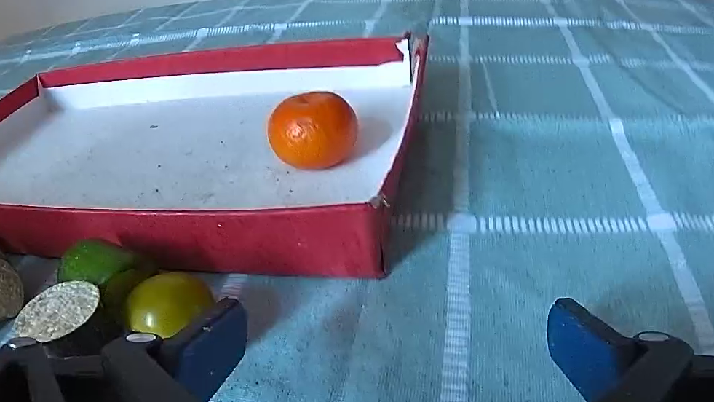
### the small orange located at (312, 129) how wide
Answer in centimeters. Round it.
approx. 5 cm

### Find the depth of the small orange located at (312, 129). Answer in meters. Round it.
approx. 0.26 m

